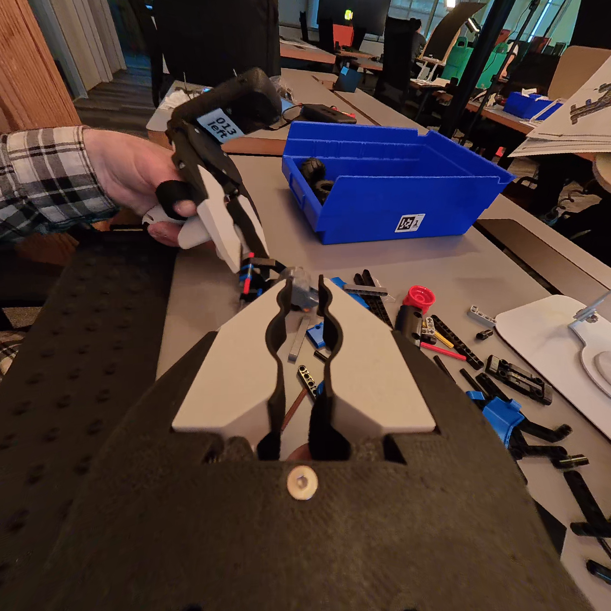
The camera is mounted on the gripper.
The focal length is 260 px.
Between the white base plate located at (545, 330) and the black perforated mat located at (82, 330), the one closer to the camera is the black perforated mat.
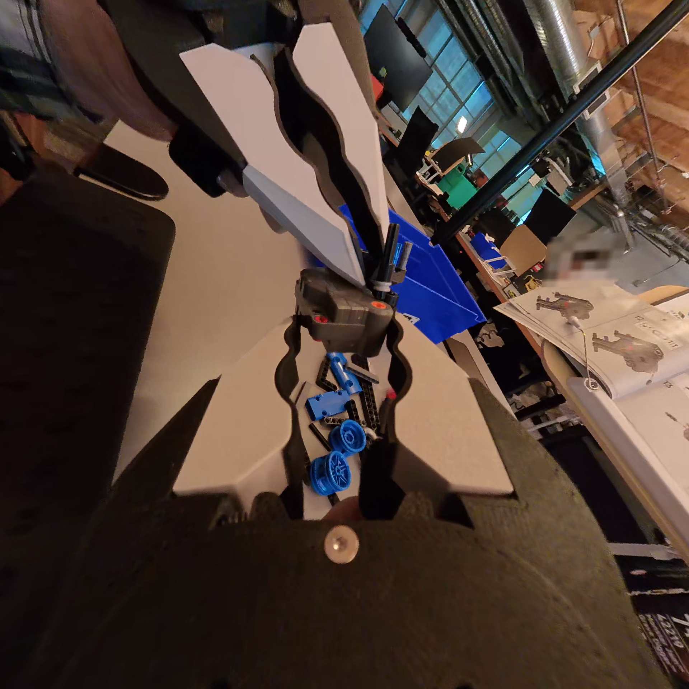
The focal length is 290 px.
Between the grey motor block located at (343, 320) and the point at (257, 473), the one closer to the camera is the point at (257, 473).
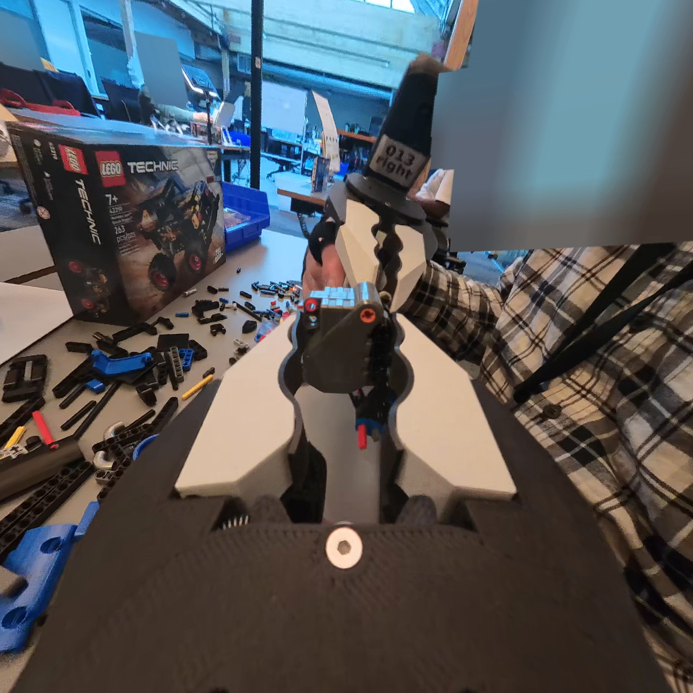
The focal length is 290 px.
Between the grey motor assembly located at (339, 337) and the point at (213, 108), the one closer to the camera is the grey motor assembly located at (339, 337).
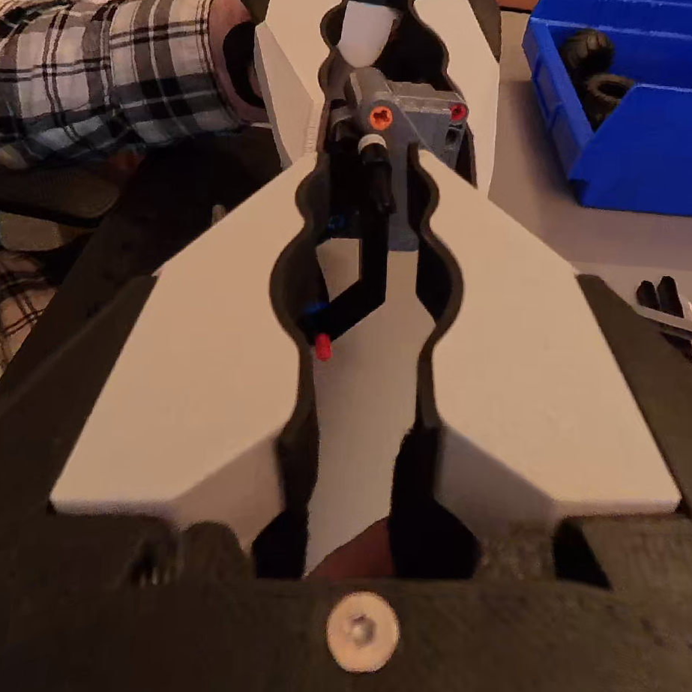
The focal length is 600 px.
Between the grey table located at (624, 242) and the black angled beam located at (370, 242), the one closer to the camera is the black angled beam.
